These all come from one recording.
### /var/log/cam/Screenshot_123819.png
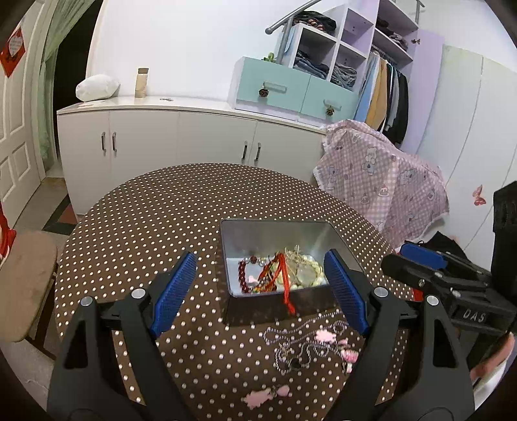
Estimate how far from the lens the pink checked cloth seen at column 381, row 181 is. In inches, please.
29.4 inches.

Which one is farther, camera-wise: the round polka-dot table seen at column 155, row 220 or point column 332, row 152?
Point column 332, row 152.

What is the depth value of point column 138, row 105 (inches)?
28.7 inches.

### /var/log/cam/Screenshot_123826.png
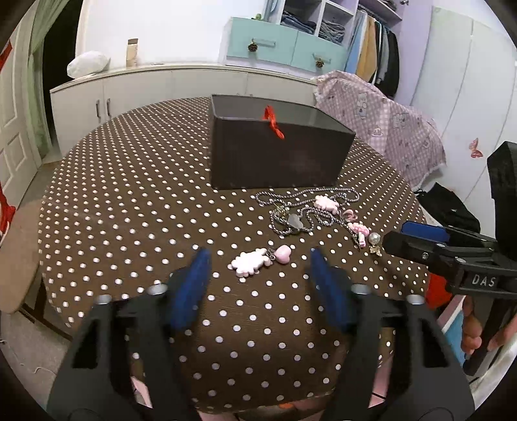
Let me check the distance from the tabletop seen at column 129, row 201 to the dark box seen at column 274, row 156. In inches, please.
5.3 inches.

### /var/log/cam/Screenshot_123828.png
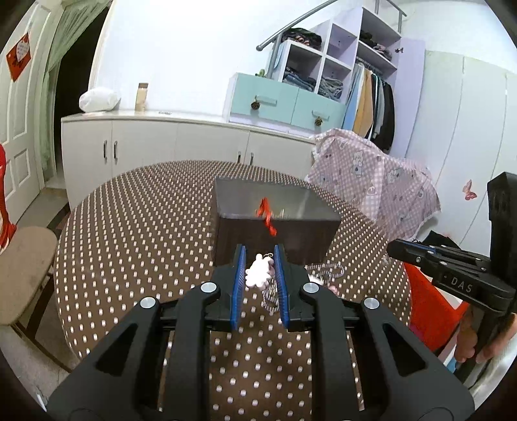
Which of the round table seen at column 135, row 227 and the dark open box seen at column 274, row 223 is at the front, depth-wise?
The dark open box.

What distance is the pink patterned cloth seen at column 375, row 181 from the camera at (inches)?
30.4 inches.

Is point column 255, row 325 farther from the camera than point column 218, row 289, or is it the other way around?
Point column 255, row 325.

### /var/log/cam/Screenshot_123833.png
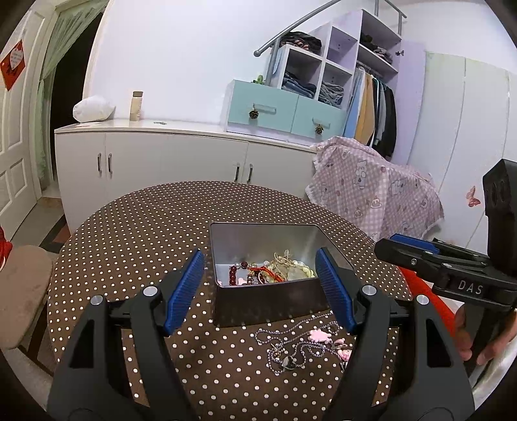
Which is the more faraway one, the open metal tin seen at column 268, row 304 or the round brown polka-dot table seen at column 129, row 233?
The round brown polka-dot table.

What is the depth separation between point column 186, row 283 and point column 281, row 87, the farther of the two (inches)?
35.8 inches.

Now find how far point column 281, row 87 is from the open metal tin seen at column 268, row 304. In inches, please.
43.6 inches.

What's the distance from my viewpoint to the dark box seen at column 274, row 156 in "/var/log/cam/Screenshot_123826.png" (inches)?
6.8 inches.

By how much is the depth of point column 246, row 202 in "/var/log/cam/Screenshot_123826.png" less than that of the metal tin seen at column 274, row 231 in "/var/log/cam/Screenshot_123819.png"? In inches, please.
2.4 inches.

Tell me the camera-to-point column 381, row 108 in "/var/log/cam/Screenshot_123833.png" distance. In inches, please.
43.4 inches.

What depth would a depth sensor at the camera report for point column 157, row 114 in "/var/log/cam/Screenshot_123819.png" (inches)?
30.5 inches.

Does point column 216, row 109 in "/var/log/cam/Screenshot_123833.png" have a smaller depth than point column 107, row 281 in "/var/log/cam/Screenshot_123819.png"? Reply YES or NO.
NO.

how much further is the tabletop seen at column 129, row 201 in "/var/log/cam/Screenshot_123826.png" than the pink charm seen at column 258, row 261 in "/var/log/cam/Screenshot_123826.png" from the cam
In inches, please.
0.9 inches.

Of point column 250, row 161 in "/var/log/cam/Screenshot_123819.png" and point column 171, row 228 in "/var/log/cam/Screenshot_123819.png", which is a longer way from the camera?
Point column 250, row 161 in "/var/log/cam/Screenshot_123819.png".

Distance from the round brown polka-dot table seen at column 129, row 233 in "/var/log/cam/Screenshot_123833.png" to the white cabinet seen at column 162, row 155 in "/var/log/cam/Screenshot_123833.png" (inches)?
28.7 inches.

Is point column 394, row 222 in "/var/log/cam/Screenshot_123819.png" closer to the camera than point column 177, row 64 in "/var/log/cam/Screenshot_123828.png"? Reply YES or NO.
YES.

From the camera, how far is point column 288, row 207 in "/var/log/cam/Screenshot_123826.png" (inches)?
7.0 inches.

